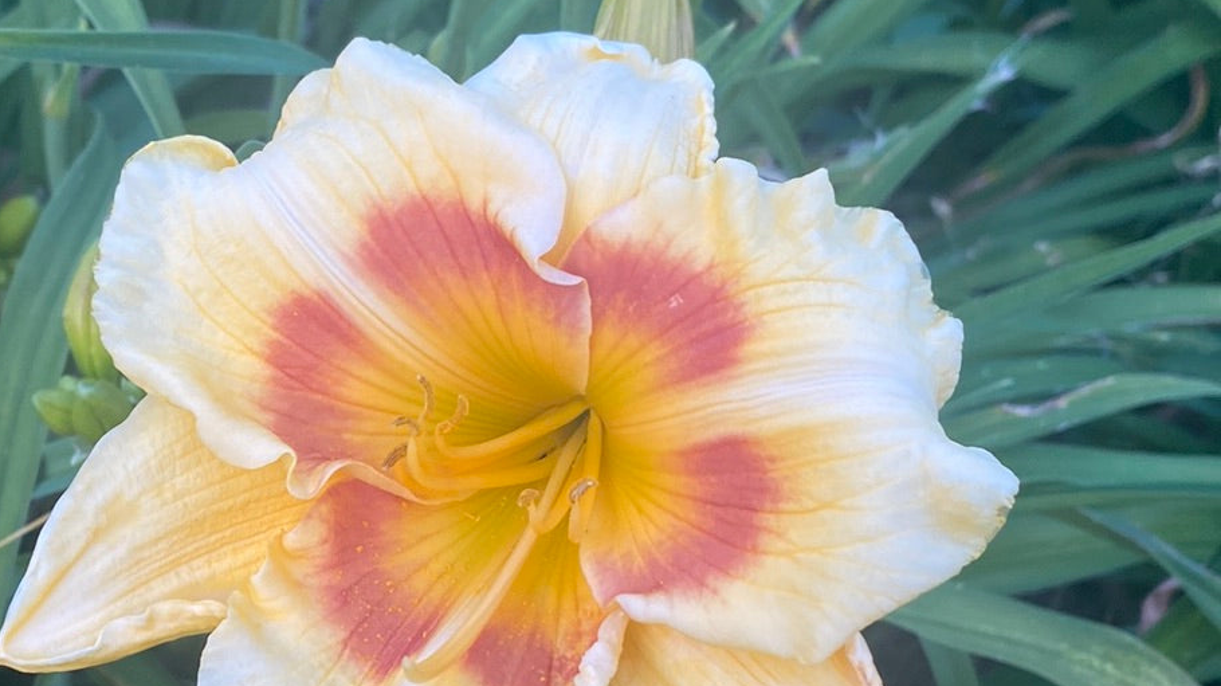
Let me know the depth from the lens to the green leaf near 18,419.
Approximately 33.0 cm.
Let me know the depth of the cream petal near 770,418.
Approximately 25.7 cm.
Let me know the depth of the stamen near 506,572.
Approximately 26.6 cm.
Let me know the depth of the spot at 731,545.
Approximately 26.2 cm.
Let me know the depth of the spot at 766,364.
Approximately 25.8 cm.
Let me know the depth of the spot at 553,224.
Approximately 26.4 cm.
